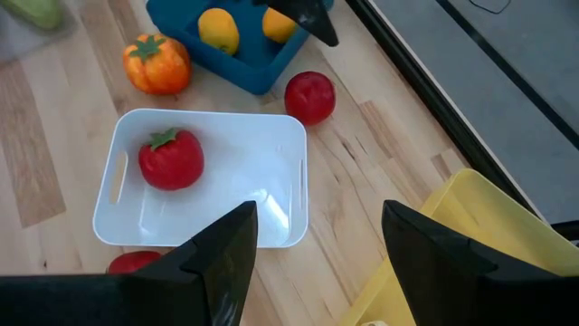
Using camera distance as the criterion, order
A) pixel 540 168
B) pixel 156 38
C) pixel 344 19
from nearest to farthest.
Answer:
pixel 156 38
pixel 344 19
pixel 540 168

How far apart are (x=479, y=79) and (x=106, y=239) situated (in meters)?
1.859

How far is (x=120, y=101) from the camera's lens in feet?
1.305

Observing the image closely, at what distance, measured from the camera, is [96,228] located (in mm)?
259

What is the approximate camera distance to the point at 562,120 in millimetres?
1539

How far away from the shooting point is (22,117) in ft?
1.237

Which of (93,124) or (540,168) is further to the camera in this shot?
(540,168)

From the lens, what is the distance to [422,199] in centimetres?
38.7

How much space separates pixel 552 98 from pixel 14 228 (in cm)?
218.6

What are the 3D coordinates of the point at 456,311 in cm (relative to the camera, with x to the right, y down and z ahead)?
(3.7, 3.3, 6.5)

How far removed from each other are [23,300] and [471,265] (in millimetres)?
76

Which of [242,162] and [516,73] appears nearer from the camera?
[242,162]

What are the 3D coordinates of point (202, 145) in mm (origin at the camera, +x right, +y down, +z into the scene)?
(-109, -23, 365)

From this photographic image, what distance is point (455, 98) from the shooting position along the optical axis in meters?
1.526

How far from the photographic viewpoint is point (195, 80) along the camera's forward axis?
421 millimetres

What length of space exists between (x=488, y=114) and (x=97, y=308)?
5.984 ft

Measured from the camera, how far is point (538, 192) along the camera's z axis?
1.376 meters

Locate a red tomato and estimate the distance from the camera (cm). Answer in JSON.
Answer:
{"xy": [170, 156], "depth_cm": 30.7}
